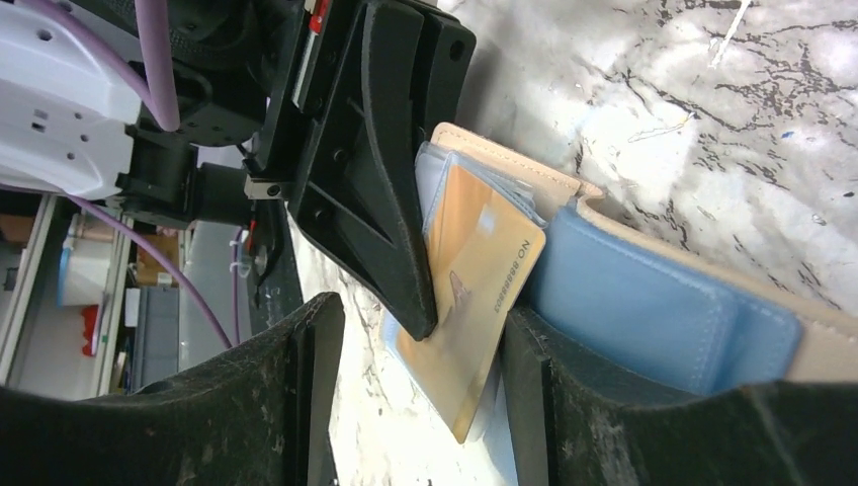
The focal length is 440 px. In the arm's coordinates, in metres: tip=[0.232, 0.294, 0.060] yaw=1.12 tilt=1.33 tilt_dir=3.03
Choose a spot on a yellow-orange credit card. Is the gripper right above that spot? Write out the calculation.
Yellow-orange credit card: at (476, 294)
Spot straight below the gripper: (518, 311)
Offset right in the image ≈ 0.008 m (measured in the arm's xy plane; from this camera angle, the point appears left of the landing spot)
Offset up in the image ≈ 0.003 m
Image right, in the arm's axes = (cos(yaw), sin(yaw)) = (cos(1.12), sin(1.12)) = (0.436, 0.900)
Image up, in the arm's axes = (-sin(yaw), cos(yaw)) = (-0.900, 0.436)
Move = offset right · image right + offset up · image up = 0.008 · (0.436, 0.900) + 0.003 · (-0.900, 0.436) = (0.001, 0.009) m
Target = tip + move = (0.232, 0.294) + (0.001, 0.009) = (0.233, 0.303) m
Length of the move = √(0.001² + 0.009²) = 0.009 m
Lined up (within 0.02 m)? 0.009 < 0.02, so yes
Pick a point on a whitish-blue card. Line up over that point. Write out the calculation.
Whitish-blue card: at (435, 182)
Spot straight below the gripper: (518, 311)
Offset right in the image ≈ -0.003 m
Offset up in the image ≈ 0.047 m
Image right, in the arm's axes = (cos(yaw), sin(yaw)) = (cos(1.12), sin(1.12)) = (0.436, 0.900)
Image up, in the arm's axes = (-sin(yaw), cos(yaw)) = (-0.900, 0.436)
Move = offset right · image right + offset up · image up = -0.003 · (0.436, 0.900) + 0.047 · (-0.900, 0.436) = (-0.044, 0.018) m
Target = tip + move = (0.232, 0.294) + (-0.044, 0.018) = (0.188, 0.312) m
Length of the move = √((-0.044)² + 0.018²) = 0.048 m
Already lined up (within 0.02 m)? 0.048 ≥ 0.02, so no
